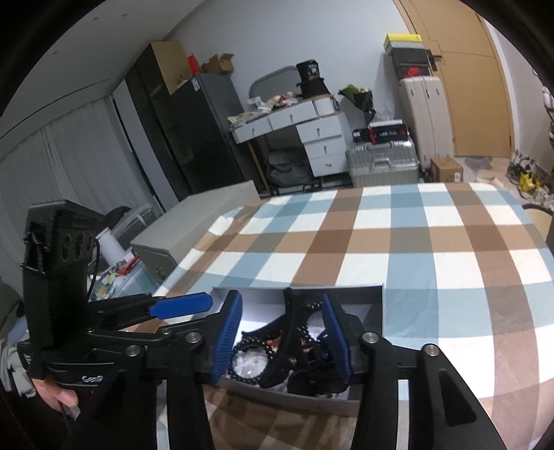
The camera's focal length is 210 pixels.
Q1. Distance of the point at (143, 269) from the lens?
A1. 77.2 centimetres from the camera.

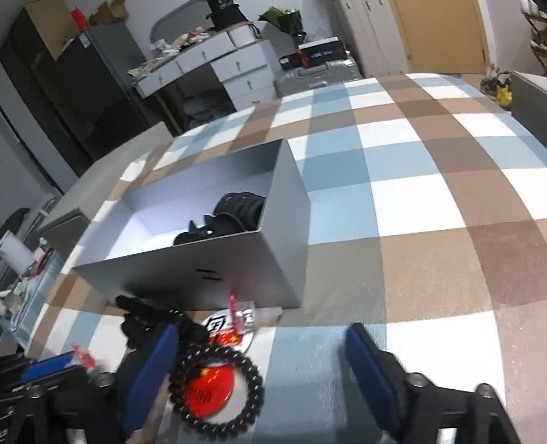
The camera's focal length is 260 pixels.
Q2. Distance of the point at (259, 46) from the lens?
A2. 135.1 centimetres from the camera.

